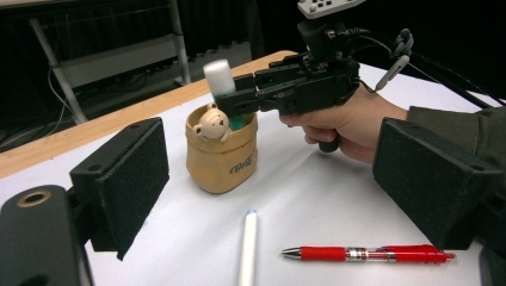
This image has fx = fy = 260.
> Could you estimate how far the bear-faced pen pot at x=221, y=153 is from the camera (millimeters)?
Roughly 259 mm.
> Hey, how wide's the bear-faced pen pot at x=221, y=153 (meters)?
roughly 0.074 m
